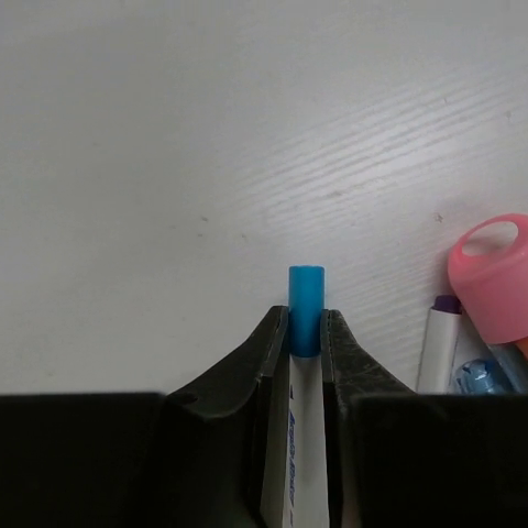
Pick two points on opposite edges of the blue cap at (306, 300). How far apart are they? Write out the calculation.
Physical span ≈ 3.1 cm
Endpoints: (306, 265), (306, 358)
Apparent span = 358 - 265 = 93 px
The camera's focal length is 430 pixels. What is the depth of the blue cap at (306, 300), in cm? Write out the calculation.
Distance from the camera = focal length * physical span / apparent span = 430 * 3.1 / 93 = 14.3 cm
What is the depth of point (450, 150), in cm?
18.5
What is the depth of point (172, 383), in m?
0.184
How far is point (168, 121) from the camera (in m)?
0.185
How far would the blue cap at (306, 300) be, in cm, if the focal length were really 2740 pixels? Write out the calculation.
Distance from the camera = focal length * physical span / apparent span = 2740 * 3.1 / 93 = 91.3 cm
